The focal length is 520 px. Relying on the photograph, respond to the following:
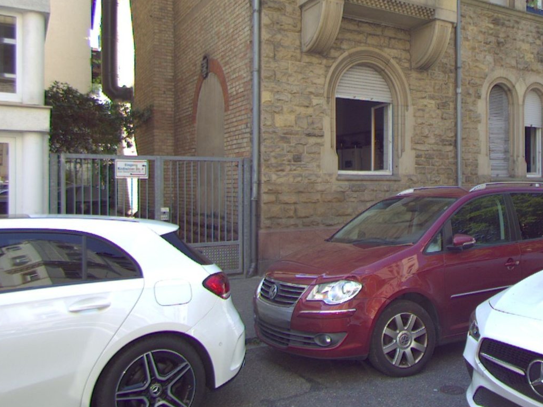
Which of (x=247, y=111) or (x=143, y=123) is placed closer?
(x=247, y=111)

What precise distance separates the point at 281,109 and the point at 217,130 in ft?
6.82

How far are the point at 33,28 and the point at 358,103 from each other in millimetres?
8819

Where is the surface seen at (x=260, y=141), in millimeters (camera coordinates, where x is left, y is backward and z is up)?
(165, -8781, 998)

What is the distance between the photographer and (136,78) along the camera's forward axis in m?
14.8

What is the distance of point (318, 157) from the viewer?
9.26 m

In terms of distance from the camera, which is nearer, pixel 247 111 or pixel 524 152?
pixel 247 111

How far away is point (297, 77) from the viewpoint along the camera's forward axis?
8.99 meters

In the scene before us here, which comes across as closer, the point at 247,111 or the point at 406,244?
the point at 406,244

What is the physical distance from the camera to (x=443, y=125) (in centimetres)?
1043

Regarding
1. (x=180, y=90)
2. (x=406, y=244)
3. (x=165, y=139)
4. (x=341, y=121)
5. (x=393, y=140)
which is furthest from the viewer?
(x=341, y=121)

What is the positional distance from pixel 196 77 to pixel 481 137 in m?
6.43

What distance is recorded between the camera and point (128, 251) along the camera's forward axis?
11.7 feet

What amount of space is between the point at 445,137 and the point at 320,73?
3.19 metres

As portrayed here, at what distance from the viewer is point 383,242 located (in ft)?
14.9

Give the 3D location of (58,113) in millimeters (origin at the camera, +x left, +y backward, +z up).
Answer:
(4905, -12801, 2024)

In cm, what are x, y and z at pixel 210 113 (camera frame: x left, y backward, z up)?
(123, -1097, 180)

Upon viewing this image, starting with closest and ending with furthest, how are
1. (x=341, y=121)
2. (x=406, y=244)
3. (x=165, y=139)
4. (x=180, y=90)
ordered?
(x=406, y=244) → (x=180, y=90) → (x=165, y=139) → (x=341, y=121)

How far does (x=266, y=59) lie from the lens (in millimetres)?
8729

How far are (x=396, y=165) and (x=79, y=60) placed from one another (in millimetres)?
16465

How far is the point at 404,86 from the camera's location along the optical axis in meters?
10.0

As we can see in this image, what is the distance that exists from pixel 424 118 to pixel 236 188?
13.6 feet

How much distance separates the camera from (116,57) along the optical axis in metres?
17.7
